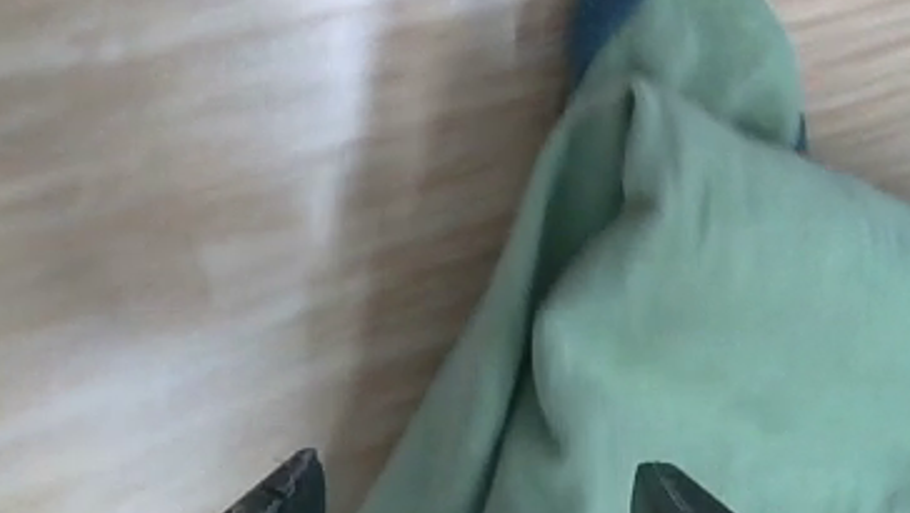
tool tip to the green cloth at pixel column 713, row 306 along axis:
4.5 centimetres
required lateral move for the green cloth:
right
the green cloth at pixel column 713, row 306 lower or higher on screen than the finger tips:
higher
